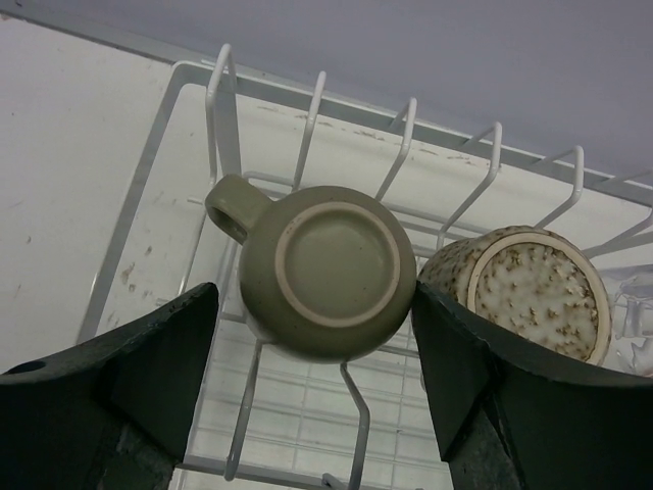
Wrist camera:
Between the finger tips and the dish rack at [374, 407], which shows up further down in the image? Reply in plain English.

The dish rack at [374, 407] is further down in the image.

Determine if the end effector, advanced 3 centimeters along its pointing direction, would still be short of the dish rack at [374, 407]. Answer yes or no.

yes

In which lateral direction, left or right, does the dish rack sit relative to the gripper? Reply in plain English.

Relative to my fingers, the dish rack is on my right.

